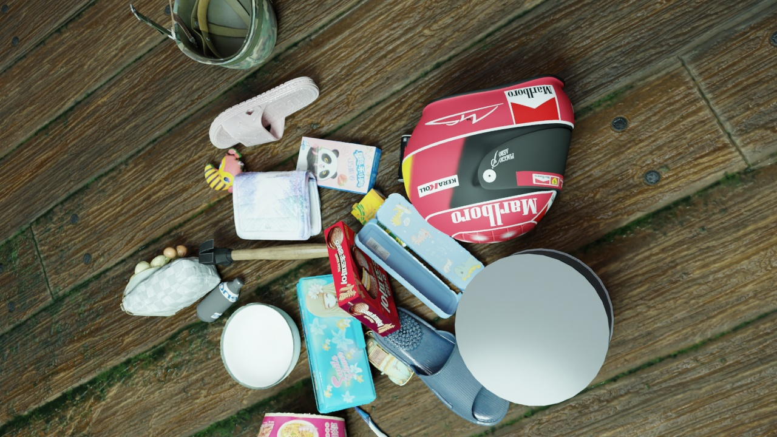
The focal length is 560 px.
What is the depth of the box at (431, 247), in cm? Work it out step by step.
Edges: (354, 212), (458, 301)
True size: about 22.9 cm
Size in the image = sqrt((458 - 354)^2 + (301 - 212)^2) = 137 px
Depth = focal length * true size / size in the image = 560 * 22.9 / 137 = 93.6 cm
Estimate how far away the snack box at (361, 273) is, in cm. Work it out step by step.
Edges: (344, 223), (374, 332)
True size: about 18.6 cm
Size in the image = sqrt((374 - 344)^2 + (332 - 223)^2) = 113 px
Depth = focal length * true size / size in the image = 560 * 18.6 / 113 = 92.2 cm
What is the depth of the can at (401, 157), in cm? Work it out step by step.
Edges: (406, 134), (398, 181)
True size: about 8.5 cm
Size in the image = sqrt((406 - 398)^2 + (181 - 134)^2) = 48 px
Depth = focal length * true size / size in the image = 560 * 8.5 / 48 = 99.2 cm
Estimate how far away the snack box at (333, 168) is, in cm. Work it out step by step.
Edges: (298, 158), (377, 172)
True size: about 14.9 cm
Size in the image = sqrt((377 - 298)^2 + (172 - 158)^2) = 80 px
Depth = focal length * true size / size in the image = 560 * 14.9 / 80 = 104.3 cm
